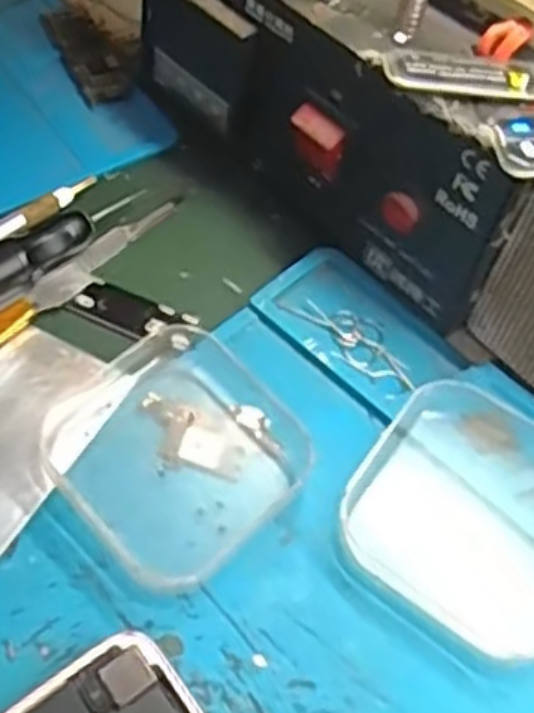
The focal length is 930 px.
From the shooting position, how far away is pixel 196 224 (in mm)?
341

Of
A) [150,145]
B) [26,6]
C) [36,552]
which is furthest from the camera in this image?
[26,6]

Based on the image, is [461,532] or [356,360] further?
[356,360]

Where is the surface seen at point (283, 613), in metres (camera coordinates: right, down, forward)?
(0.003, 0.067, 0.262)

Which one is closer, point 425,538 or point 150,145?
point 425,538

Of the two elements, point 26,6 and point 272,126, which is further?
point 26,6

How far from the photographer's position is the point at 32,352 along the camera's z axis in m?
0.299

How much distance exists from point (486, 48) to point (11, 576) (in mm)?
199

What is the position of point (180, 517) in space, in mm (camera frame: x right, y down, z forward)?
(-25, 44, 271)

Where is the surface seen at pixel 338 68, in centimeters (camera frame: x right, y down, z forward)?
(2.2, -8.7, 27.7)

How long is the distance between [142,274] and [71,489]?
3.35 inches

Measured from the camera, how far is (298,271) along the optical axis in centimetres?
32.5

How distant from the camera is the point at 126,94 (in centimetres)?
37.1

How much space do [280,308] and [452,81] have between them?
0.097 m

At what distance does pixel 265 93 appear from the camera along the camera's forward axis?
30.6 centimetres

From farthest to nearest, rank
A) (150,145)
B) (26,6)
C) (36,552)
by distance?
(26,6)
(150,145)
(36,552)

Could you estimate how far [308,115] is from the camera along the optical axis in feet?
0.960

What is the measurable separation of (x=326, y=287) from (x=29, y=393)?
0.351 feet

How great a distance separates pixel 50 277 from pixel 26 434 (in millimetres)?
60

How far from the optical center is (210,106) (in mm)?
326

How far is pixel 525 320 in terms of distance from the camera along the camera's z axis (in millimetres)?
294

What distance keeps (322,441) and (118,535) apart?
0.067 m

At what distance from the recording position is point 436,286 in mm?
303
